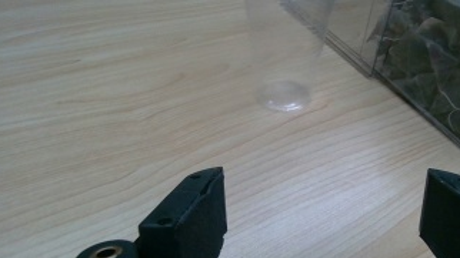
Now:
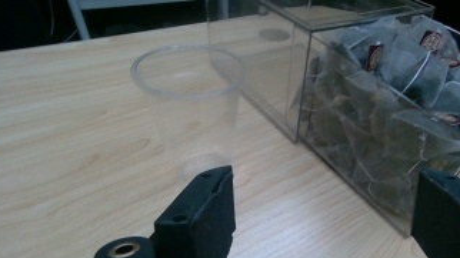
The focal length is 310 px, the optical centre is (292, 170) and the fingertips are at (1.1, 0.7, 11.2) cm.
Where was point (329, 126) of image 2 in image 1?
[411, 55]
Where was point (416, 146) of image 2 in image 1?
out of view
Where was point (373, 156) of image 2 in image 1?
[459, 82]
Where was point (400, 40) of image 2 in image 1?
out of view
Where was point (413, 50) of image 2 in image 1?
out of view
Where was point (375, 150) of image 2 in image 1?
out of view
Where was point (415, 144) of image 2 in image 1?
out of view
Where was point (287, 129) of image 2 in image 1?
[361, 63]
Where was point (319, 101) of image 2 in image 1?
[403, 29]
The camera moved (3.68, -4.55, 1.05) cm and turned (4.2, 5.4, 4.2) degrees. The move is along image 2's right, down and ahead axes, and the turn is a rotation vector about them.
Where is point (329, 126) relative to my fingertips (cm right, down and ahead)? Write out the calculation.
Match in image 1: (411, 55)
Lens distortion: small
Corrected for the turn = (411, 55) rotated by (-4.2, -5.4, -4.2) degrees = (369, 76)
Disparity in y = 76 − 126 = -50 px
Pixels from centre = 76 − 170 = -94 px
Depth = (focal length × move down − pixels from centre × move ahead) ÷ disparity = (310 × (-4.55) − (-94) × 1.05) ÷ (-50) = (-1410.5 − (-98.7)) ÷ (-50) = -1311.8 ÷ (-50) = 26.2 cm
Right of the camera = (x − centre x) × depth ÷ focal length = (329 − 292) × 26.2 ÷ 310 = 3.1 cm
Down from the camera = (y − centre y) × depth ÷ focal length = (126 − 170) × 26.2 ÷ 310 = -3.7 cm
Offset = (right, down, depth) − fingertips = (3.1, -3.7, 26.2) − (1.1, 0.7, 11.2) = (2.0, -4.4, 15.0) cm
Would closing now pinch that exact spot? no
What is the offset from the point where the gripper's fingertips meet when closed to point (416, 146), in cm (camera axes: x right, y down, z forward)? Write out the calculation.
Match in image 1: out of view, so can't triangulate
Depth by eye ≈ 19.6 cm
Right of the camera = (x − centre x) × depth ÷ focal length = (416 − 292) × 19.6 ÷ 310 = 7.8 cm
Down from the camera = (y − centre y) × depth ÷ focal length = (146 − 170) × 19.6 ÷ 310 = -1.5 cm
Offset = (right, down, depth) − fingertips = (7.8, -1.5, 19.6) − (1.1, 0.7, 11.2) = (6.7, -2.2, 8.4) cm
Would closing now pinch that exact spot? no
